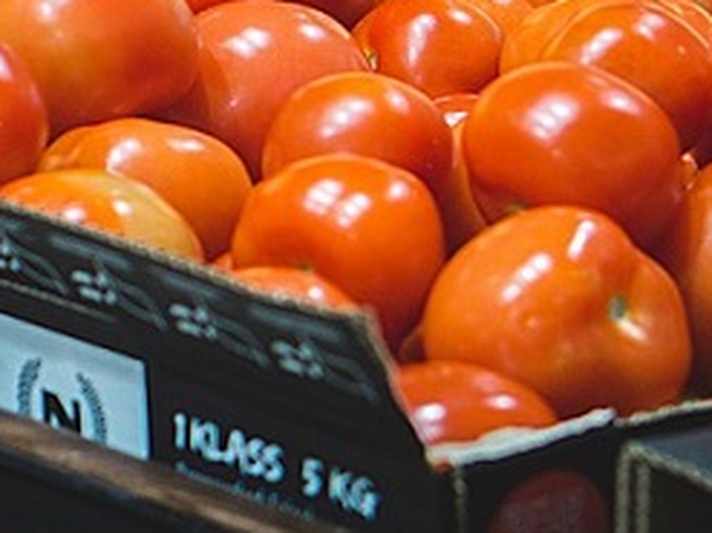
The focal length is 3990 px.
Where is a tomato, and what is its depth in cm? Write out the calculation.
Position in the image: (563, 312)
Endpoints: (439, 272), (690, 352)
Size in pixels = √((690 − 439)² + (352 − 272)²) = 263 px
Physical size ≈ 7.1 cm
Distance = focal length × physical size / size in pixels = 3990 × 7.1 / 263 = 107.7 cm
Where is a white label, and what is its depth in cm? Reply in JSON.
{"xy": [61, 381], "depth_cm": 106.6}
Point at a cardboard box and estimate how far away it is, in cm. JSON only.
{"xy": [159, 358], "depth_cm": 103.6}
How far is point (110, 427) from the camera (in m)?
1.056
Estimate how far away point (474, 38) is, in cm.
126.6
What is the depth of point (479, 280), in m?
1.083
